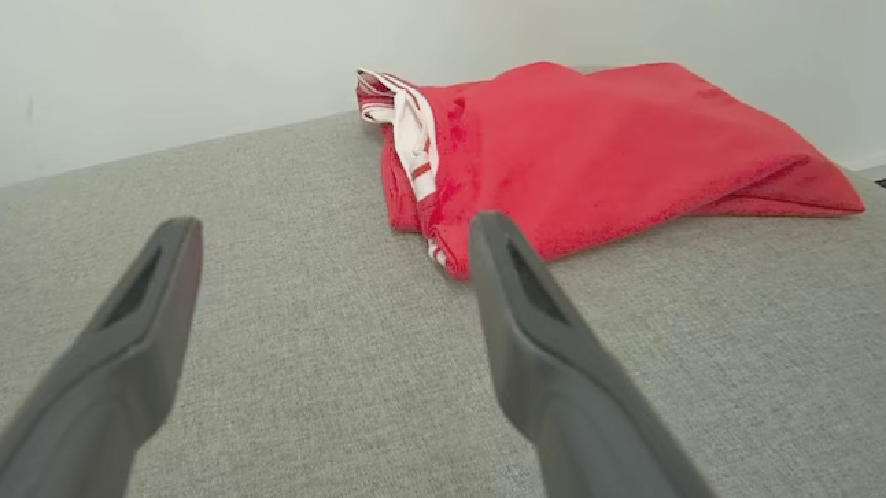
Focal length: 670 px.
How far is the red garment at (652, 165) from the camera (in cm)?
29.6
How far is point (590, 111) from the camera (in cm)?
33.4
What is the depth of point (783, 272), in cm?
26.3
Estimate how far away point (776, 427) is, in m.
0.205
